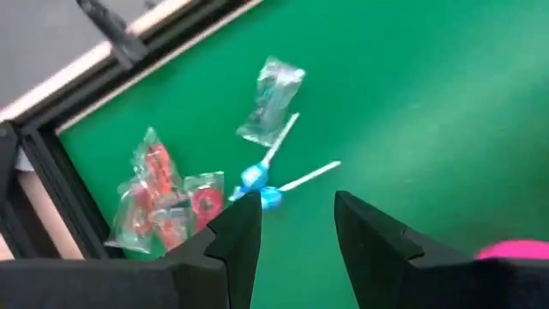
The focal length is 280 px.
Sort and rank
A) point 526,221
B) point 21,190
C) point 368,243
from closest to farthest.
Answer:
point 368,243
point 526,221
point 21,190

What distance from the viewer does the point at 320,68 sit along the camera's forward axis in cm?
24.3

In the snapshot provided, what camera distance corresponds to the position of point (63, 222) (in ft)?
0.821

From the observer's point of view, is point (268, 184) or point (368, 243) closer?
point (368, 243)

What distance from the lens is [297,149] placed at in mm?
244

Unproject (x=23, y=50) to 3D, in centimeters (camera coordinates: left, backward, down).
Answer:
(24.3, -26.5, -10.3)

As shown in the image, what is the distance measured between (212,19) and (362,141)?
17.1cm

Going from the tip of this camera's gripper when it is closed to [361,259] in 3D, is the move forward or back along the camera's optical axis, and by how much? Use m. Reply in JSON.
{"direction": "back", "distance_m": 0.028}

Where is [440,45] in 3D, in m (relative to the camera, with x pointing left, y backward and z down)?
(-0.142, -0.237, -0.096)

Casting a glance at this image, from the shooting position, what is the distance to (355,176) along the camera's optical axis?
0.791 feet

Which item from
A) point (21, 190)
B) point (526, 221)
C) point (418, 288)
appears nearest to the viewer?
point (418, 288)

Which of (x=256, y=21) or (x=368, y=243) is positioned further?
(x=256, y=21)

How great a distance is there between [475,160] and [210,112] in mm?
234

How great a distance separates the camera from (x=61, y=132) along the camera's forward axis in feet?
0.850

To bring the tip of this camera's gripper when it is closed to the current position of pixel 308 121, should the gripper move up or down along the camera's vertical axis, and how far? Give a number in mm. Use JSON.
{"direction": "up", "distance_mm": 50}

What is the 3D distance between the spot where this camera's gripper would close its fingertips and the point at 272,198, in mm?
123

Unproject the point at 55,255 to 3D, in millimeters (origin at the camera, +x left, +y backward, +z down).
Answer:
(201, -251, 90)

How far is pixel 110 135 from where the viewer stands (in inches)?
10.05

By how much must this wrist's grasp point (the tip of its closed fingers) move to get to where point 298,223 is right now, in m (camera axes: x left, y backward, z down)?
(-0.010, -0.134, 0.039)

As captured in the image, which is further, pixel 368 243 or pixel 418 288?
pixel 368 243

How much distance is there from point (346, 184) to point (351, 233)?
6.21 inches

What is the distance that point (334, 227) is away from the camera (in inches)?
9.49

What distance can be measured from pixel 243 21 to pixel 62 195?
0.223 metres

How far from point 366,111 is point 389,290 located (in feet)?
0.641

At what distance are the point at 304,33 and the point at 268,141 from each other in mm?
100

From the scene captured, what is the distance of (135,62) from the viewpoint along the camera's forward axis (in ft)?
0.792

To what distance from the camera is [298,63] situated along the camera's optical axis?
0.245 metres
